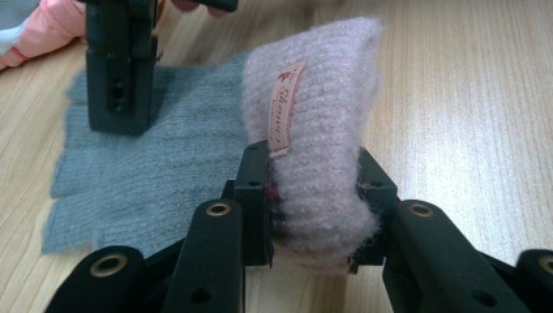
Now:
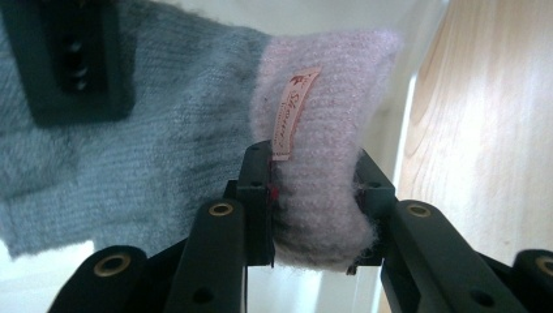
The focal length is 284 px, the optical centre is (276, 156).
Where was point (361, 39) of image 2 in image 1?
moved
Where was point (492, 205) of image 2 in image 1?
out of view
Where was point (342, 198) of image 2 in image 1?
moved
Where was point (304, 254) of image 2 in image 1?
moved
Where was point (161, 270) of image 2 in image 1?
on the gripper
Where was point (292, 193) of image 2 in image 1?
moved
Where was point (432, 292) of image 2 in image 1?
on the gripper
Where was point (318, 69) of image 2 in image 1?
moved
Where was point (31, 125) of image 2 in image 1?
moved
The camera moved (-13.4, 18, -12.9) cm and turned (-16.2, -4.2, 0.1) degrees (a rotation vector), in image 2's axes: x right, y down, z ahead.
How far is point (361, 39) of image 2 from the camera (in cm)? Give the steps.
In image 1: it moved, so can't triangulate
Depth by eye ≈ 10.7 cm
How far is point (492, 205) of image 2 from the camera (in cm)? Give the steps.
In image 1: out of view, so can't triangulate
Depth by eye ≈ 20.5 cm
